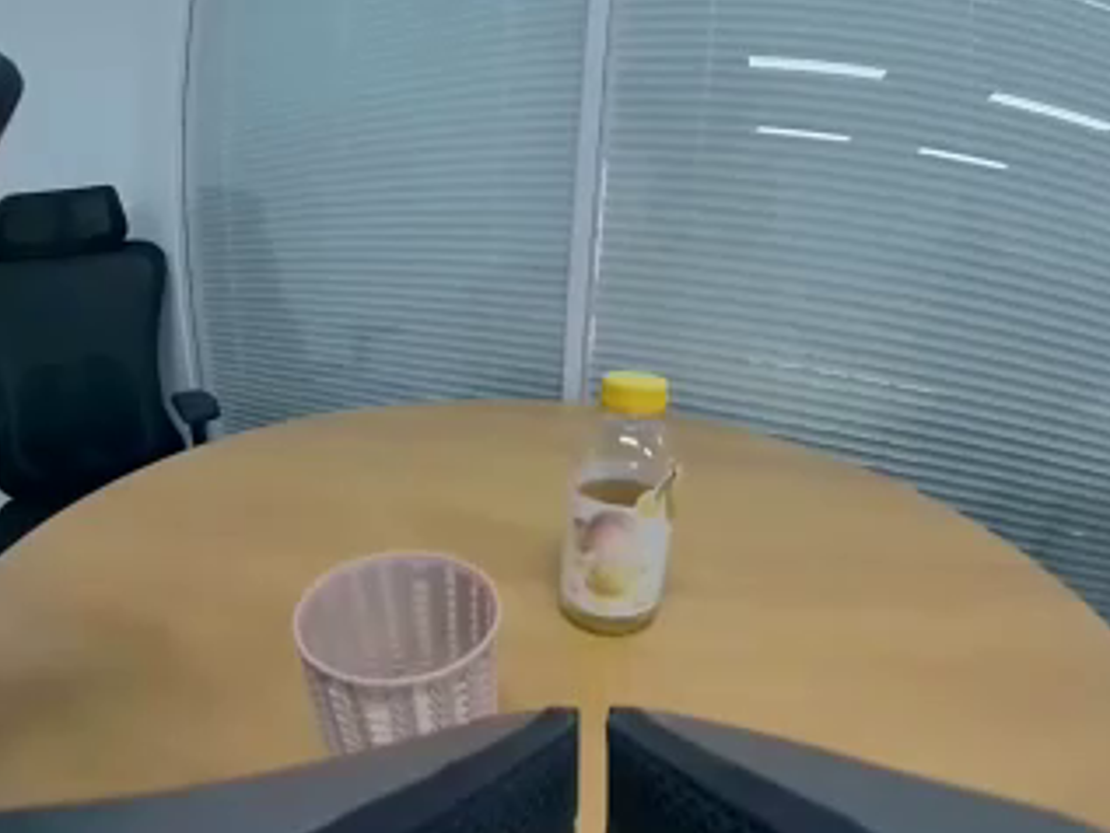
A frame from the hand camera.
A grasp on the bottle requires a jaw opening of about 62 millimetres.
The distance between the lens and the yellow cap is 300 millimetres.
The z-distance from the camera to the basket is 250 millimetres.
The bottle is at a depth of 309 millimetres.
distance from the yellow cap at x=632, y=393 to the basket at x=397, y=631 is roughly 180 millimetres
